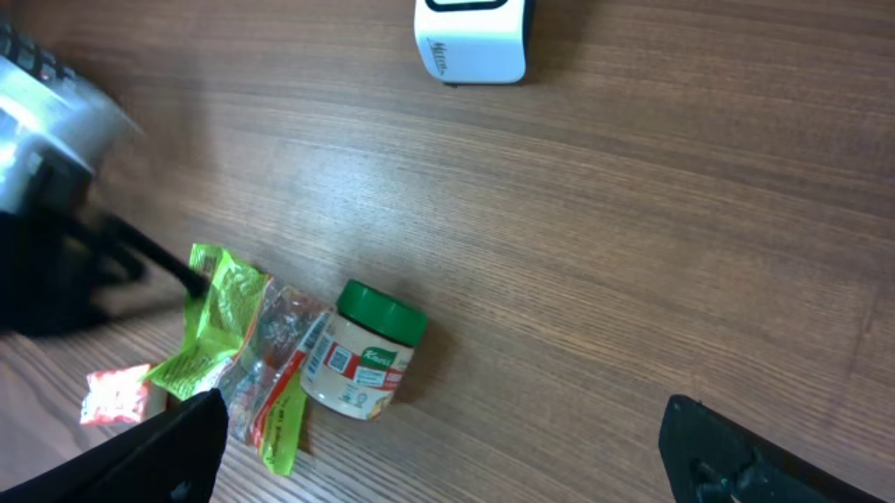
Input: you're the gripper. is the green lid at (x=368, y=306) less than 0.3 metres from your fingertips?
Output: yes
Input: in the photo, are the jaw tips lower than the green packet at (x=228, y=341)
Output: yes
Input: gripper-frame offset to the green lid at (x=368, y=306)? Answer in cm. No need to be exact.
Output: 5 centimetres left, then 9 centimetres down, then 19 centimetres forward
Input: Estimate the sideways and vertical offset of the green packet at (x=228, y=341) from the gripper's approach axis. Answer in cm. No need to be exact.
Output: 19 centimetres left, then 16 centimetres down
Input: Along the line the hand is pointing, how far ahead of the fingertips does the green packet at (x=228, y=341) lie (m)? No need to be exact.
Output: 0.25 metres
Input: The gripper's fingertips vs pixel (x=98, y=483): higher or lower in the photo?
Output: higher
